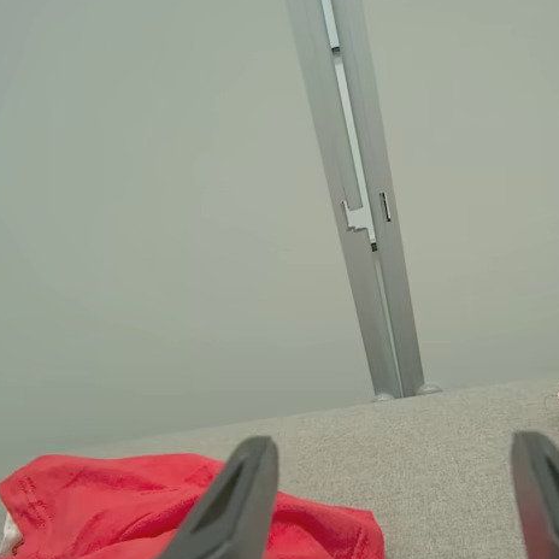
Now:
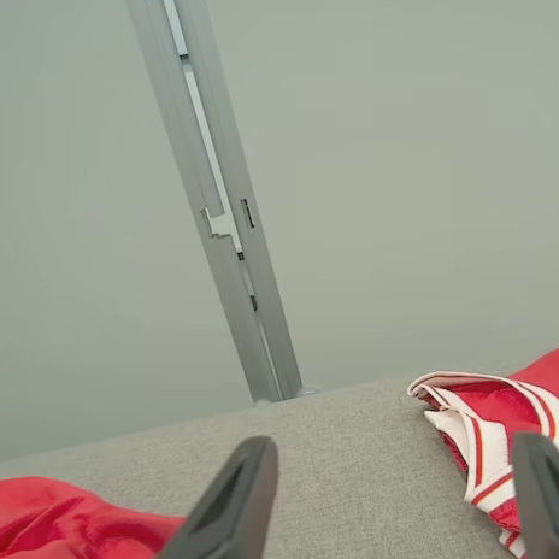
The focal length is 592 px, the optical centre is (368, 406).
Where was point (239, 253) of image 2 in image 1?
[373, 245]
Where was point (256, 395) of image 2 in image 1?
[378, 389]
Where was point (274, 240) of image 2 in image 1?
[408, 233]
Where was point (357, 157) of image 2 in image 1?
[499, 150]
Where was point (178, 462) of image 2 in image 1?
[319, 450]
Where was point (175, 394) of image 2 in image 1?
[300, 383]
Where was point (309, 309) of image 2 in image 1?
[437, 304]
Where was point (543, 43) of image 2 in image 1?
out of view
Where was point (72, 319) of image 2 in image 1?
[211, 305]
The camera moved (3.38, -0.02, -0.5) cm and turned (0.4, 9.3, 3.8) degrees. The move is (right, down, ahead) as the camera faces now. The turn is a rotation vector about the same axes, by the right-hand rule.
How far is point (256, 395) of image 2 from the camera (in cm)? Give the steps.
Same point in image 1: (378, 389)
Lens distortion: small
With the camera's turn undone = (378, 389) rotated by (-0.4, -9.3, -3.8) degrees = (280, 396)
Shift in x = 280 - 256 = 24 px
Pixels from centre = 280 - 368 = -88 px
Depth = (focal length · move right - pixels from centre · move ahead) / shift = (592 · 3.38 - (-88) · (-0.5)) / 24 = (2000.96 - 44) / 24 = 1956.96 / 24 = 81.5 cm
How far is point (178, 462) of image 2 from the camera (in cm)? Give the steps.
Same point in image 1: (319, 450)
Lens distortion: small
With the camera's turn undone = (319, 450) rotated by (-0.4, -9.3, -3.8) degrees = (223, 462)
Shift in x = 223 - 178 = 45 px
Pixels from centre = 223 - 368 = -145 px
Depth = (focal length · move right - pixels from centre · move ahead) / shift = (592 · 3.38 - (-145) · (-0.5)) / 45 = (2000.96 - 72.5) / 45 = 1928.46 / 45 = 42.9 cm
